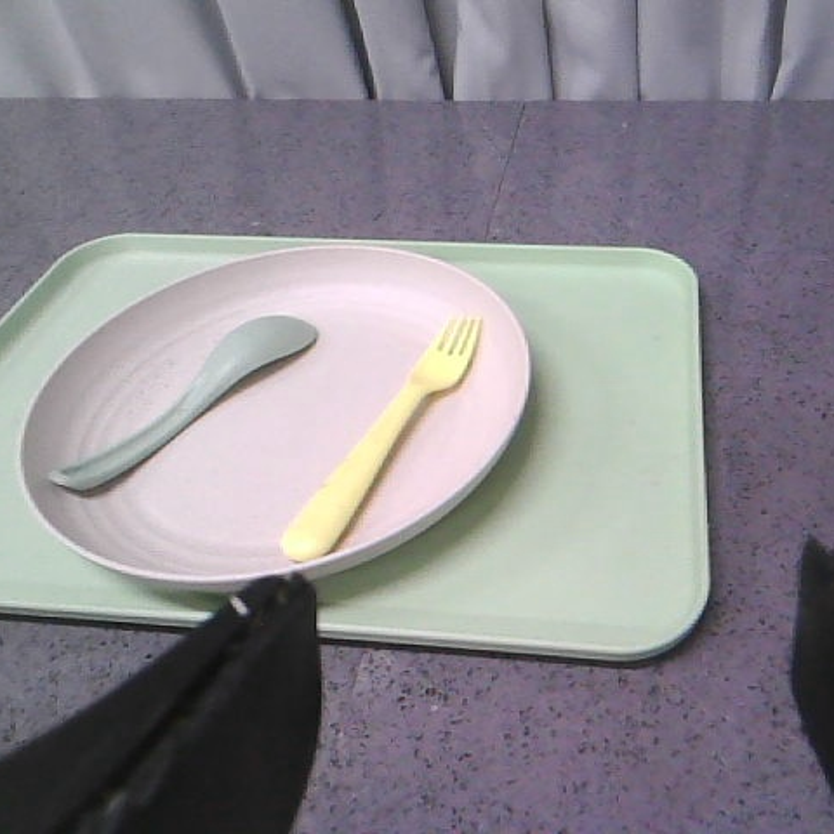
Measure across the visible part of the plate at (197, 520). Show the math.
Actual size ≈ 21.6 cm
Edge pixels: (21, 451), (529, 383)
Apparent size = √((529 - 21)² + (451 - 383)²) = 513 px
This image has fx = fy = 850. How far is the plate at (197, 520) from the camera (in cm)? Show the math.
Distance from the camera = focal length × actual size / apparent size = 850 × 21.6 / 513 = 35.8 cm
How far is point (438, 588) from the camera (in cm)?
33.7
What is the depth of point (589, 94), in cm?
68.8
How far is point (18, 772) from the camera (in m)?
0.071
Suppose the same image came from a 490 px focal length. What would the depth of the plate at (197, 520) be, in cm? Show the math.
Distance from the camera = focal length × actual size / apparent size = 490 × 21.6 / 513 = 20.6 cm
